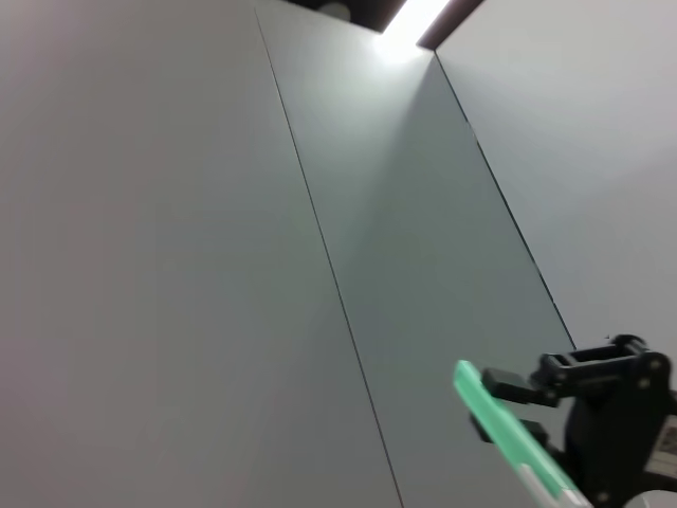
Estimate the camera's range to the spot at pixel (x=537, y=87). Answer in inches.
Maybe 41.1 inches.

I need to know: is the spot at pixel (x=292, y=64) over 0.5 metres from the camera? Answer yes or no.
Yes.

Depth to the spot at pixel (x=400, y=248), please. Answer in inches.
Close to 33.8 inches.

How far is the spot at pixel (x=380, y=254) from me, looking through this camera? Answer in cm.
Its depth is about 83.0 centimetres.

